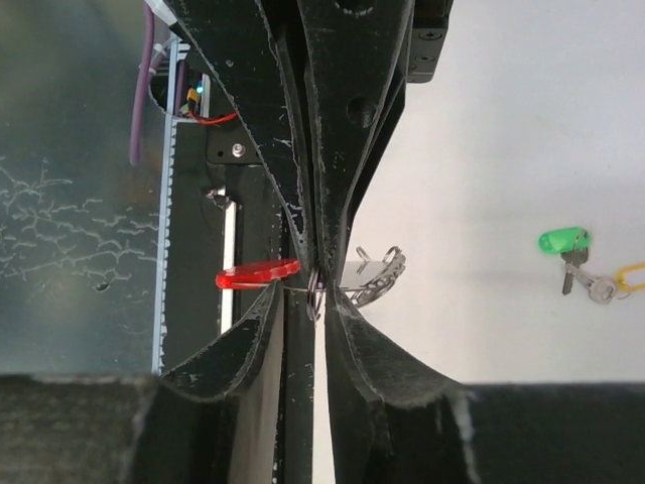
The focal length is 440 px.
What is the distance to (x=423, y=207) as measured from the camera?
1.455 feet

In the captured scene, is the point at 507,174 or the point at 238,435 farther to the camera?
the point at 507,174

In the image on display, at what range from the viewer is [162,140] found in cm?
45.8

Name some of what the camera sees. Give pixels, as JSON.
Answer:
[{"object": "small ring", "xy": [312, 291]}, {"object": "keyring", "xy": [378, 272]}]

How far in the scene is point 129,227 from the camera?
0.45m

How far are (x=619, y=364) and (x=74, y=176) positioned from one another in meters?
0.58

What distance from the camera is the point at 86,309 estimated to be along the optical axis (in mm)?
439

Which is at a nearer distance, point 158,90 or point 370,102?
point 370,102

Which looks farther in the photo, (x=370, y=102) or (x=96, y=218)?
(x=96, y=218)

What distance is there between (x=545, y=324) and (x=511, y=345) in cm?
3.9

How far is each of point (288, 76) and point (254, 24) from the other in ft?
0.05

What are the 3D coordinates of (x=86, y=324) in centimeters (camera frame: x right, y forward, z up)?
(-24.4, 43.7, -8.5)

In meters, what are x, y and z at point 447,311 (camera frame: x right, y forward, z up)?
(0.123, 0.431, -0.068)

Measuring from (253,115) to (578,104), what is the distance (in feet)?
1.47

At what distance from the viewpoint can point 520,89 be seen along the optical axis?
0.45m

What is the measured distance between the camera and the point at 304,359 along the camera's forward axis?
0.43 m

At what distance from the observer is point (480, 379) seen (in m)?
0.42

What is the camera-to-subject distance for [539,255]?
43.3 centimetres
